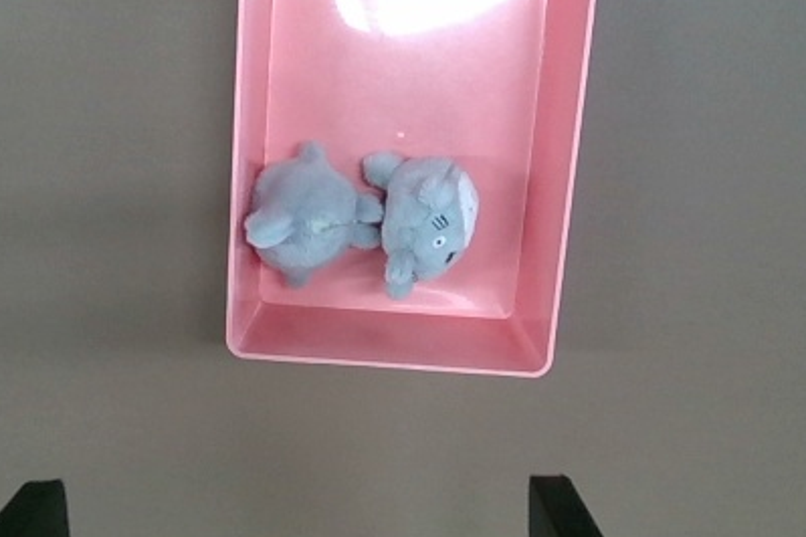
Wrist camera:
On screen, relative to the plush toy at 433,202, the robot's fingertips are lower.
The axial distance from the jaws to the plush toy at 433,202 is 41.5 cm.
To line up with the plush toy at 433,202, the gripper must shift right.
